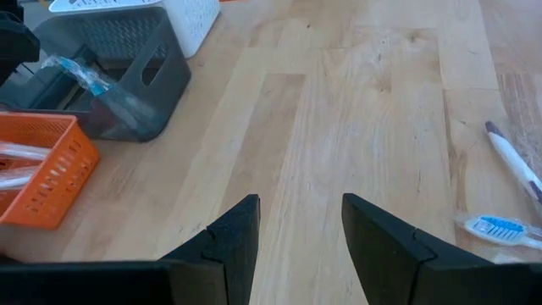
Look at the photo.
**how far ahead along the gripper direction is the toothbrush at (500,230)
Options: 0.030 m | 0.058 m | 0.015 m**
0.058 m

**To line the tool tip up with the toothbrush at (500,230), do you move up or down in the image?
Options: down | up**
down

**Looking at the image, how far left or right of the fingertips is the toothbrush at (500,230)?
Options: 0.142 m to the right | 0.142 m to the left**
0.142 m to the right

